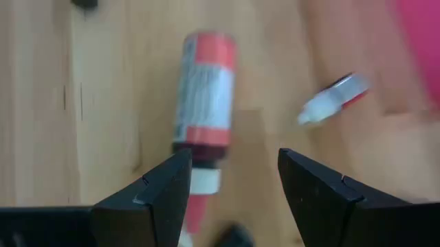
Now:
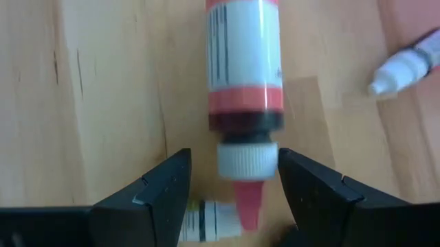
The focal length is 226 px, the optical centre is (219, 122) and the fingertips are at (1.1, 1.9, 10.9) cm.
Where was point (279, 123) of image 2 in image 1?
[223, 154]
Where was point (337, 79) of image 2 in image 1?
[276, 111]
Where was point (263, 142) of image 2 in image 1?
[211, 168]
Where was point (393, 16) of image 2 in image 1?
[322, 62]
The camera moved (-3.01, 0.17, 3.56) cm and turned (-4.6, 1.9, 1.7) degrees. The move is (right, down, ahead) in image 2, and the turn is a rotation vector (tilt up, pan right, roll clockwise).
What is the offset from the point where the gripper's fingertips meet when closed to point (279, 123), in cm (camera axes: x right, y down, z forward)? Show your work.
In image 1: (223, 154)
Lens distortion: small
Corrected for the turn = (223, 154) rotated by (4.6, -1.9, -1.7) degrees = (216, 136)
Parallax in x = 216 - 279 = -63 px
Pixels from centre = 216 - 219 = -3 px
Depth = (focal length × move right - pixels from centre × move ahead) / parallax = (226 × (-3.01) - (-3) × 3.56) / (-63) = (-680.26 - (-10.68)) / (-63) = -669.58 / (-63) = 10.6 cm
Right of the camera = (x - centre x) × depth / focal length = (279 - 219) × 10.6 / 226 = 2.8 cm
Down from the camera = (y - centre y) × depth / focal length = (123 - 122) × 10.6 / 226 = 0.0 cm
From the fingertips = (right, down, depth) - fingertips = (2.8, 0.0, 10.6) - (1.1, 1.9, 10.9) = (1.7, -1.9, -0.3) cm
Would closing now pinch that exact spot? no
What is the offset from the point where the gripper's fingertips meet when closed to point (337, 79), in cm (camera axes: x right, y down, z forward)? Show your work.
In image 1: (276, 111)
Lens distortion: small
Corrected for the turn = (276, 111) rotated by (4.6, -1.9, -1.7) degrees = (268, 91)
Parallax in x = 268 - 337 = -69 px
Pixels from centre = 268 - 219 = 49 px
Depth = (focal length × move right - pixels from centre × move ahead) / parallax = (226 × (-3.01) - 49 × 3.56) / (-69) = (-680.26 - 174.44) / (-69) = -854.7 / (-69) = 12.4 cm
Right of the camera = (x - centre x) × depth / focal length = (337 - 219) × 12.4 / 226 = 6.5 cm
Down from the camera = (y - centre y) × depth / focal length = (79 - 122) × 12.4 / 226 = -2.4 cm
From the fingertips = (right, down, depth) - fingertips = (6.5, -2.4, 12.4) - (1.1, 1.9, 10.9) = (5.4, -4.3, 1.5) cm
Would closing now pinch that exact spot? no
